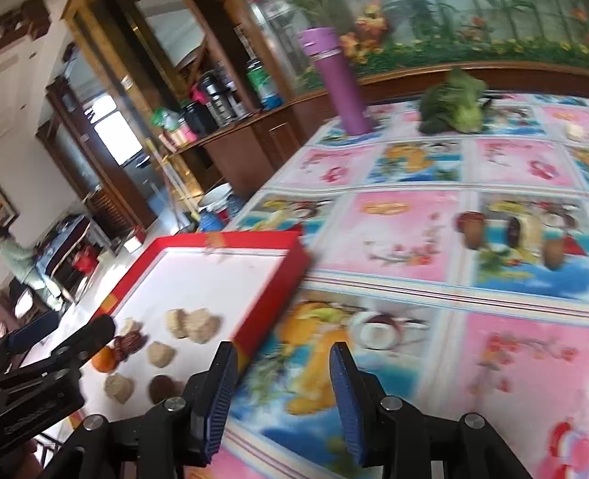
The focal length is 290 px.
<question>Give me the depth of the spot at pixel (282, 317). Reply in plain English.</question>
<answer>I'd say 9.1 inches.</answer>
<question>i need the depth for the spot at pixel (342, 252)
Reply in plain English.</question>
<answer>I'd estimate 10.5 inches.</answer>
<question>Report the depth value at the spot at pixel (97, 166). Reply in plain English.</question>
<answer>It's roughly 110.6 inches from the lens.</answer>
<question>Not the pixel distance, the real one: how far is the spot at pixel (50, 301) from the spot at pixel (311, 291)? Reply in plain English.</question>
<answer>Straight line: 153.1 inches.</answer>
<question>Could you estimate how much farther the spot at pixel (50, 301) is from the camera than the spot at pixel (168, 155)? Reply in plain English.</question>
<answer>The spot at pixel (50, 301) sits 26.7 inches further back.</answer>
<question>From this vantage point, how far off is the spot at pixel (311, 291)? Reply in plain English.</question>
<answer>Looks like 9.5 inches.</answer>
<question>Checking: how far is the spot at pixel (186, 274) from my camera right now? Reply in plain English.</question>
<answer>It's about 12.8 inches away.</answer>
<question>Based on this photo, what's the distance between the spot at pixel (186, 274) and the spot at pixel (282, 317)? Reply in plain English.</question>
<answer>roughly 6.1 inches</answer>
